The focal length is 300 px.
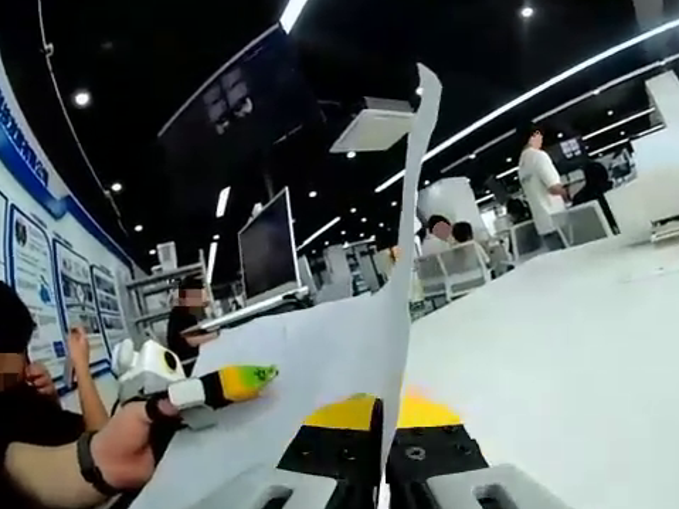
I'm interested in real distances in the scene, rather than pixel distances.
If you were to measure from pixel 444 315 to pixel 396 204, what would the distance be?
4939 mm

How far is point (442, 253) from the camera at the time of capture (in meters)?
2.811

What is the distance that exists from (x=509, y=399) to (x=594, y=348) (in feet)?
0.339

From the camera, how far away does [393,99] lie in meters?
3.113

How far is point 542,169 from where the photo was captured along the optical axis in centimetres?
185.1

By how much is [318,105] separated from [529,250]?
7.583ft

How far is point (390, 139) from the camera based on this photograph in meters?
3.568

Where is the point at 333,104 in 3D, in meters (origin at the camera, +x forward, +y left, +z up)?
(3.000, 0.104, 1.650)

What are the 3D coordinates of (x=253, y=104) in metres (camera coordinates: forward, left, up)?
(0.707, 0.242, 0.399)

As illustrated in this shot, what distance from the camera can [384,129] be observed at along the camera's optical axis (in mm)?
3293

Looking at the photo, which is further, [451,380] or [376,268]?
[376,268]

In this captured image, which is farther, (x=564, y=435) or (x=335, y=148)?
(x=335, y=148)

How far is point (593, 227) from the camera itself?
1.431 m

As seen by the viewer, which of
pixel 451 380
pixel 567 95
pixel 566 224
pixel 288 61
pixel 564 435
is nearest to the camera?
pixel 564 435

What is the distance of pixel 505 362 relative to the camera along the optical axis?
259mm

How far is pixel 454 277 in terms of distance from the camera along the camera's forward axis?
2.722 metres

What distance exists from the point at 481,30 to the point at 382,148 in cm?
201.7

